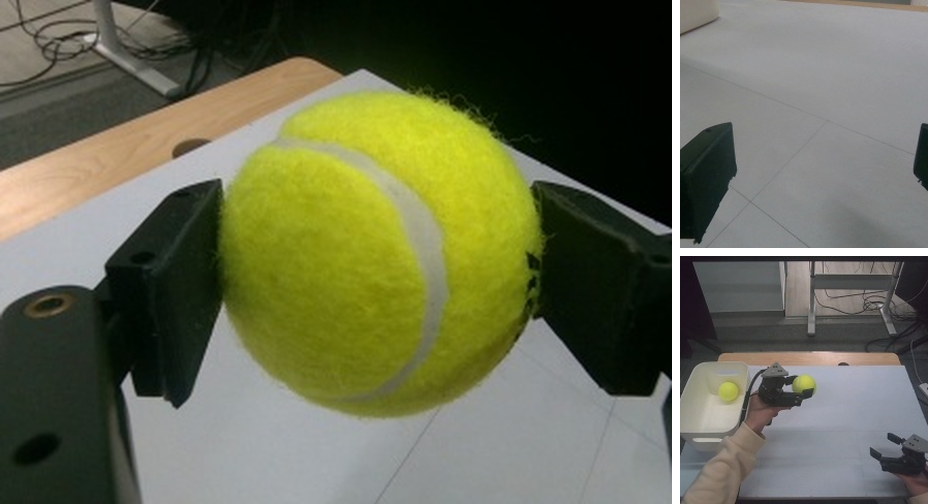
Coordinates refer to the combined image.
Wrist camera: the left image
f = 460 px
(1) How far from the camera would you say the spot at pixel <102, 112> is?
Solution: 1.62 m
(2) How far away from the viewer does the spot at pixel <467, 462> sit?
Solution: 0.26 m
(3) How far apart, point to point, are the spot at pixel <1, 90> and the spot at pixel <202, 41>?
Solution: 0.78 m
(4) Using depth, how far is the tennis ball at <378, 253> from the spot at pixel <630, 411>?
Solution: 0.32 m
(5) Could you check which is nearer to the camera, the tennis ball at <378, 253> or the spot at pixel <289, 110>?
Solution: the tennis ball at <378, 253>
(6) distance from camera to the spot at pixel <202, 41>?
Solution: 1.97 m
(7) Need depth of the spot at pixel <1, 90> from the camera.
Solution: 1.61 m
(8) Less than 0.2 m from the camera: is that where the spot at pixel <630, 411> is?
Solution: nope
